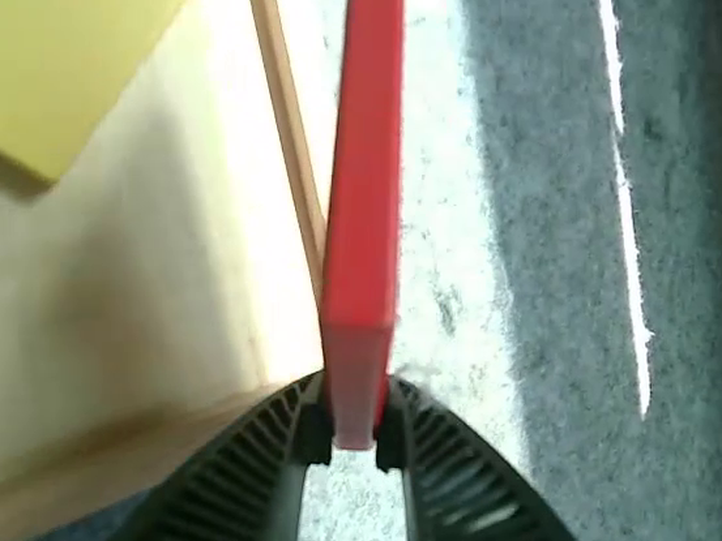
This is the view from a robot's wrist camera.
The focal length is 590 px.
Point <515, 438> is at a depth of 7.5 inches.
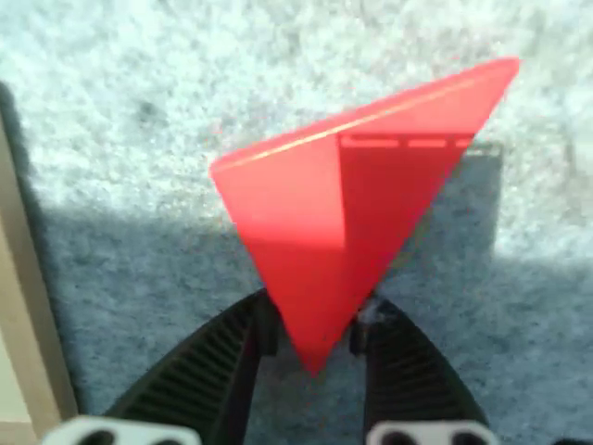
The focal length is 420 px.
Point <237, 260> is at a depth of 4.4 inches.
